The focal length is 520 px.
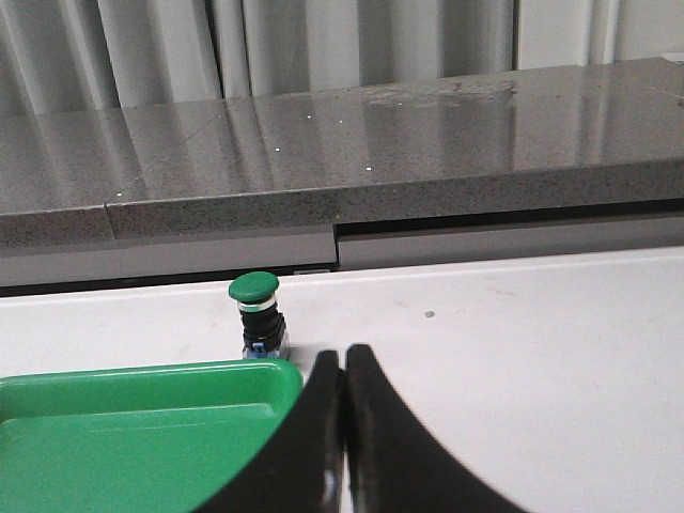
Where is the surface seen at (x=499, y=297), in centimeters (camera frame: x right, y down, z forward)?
(14.3, 4.9, 48.9)

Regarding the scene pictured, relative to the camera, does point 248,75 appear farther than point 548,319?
Yes

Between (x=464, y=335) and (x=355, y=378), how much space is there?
0.364 meters

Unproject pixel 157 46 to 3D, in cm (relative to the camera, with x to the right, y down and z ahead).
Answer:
(-40.4, -42.6, 113.1)

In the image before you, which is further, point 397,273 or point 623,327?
point 397,273

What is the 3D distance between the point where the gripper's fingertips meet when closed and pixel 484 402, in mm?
282

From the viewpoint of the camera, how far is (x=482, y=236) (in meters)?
0.549

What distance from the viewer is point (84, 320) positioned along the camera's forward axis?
53.0cm

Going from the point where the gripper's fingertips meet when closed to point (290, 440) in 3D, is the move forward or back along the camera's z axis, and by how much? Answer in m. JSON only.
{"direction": "back", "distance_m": 0.039}

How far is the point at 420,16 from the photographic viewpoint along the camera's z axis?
1.050m

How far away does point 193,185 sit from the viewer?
56.9 centimetres

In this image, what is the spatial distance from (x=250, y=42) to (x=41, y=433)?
90.2cm

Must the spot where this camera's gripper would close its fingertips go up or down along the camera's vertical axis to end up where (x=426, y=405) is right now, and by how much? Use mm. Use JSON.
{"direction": "down", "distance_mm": 82}

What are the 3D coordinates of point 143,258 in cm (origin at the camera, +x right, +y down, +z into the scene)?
(-21.8, 1.4, 56.6)

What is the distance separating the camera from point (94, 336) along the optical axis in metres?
0.502

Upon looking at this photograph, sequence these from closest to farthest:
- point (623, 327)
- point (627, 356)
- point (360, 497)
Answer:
1. point (360, 497)
2. point (627, 356)
3. point (623, 327)

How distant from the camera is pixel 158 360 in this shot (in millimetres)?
456

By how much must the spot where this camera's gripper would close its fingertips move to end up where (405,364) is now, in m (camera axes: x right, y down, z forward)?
(0.047, 0.063, 0.299)

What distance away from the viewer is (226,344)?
0.467m

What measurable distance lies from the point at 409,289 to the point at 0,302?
45.0cm

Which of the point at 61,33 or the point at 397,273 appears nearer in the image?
the point at 397,273

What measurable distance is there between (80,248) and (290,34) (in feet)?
2.327

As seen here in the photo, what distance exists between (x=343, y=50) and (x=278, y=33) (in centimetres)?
13.9

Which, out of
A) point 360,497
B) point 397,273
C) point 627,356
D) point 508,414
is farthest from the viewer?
point 397,273

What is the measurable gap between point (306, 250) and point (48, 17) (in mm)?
941

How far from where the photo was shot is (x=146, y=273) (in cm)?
57.6

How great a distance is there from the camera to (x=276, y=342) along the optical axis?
0.415 metres
